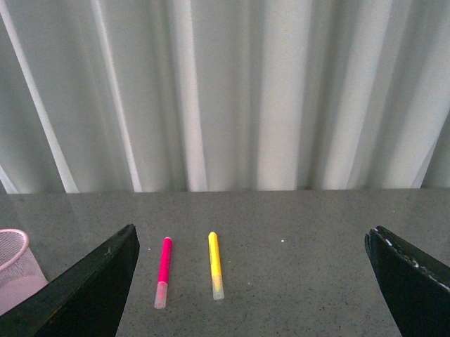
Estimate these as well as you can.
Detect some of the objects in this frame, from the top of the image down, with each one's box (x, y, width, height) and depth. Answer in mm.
1. white curtain: [0, 0, 450, 193]; 597 mm
2. pink cup: [0, 229, 48, 86]; 365 mm
3. yellow marker: [208, 232, 16, 68]; 411 mm
4. pink marker: [155, 237, 17, 72]; 431 mm

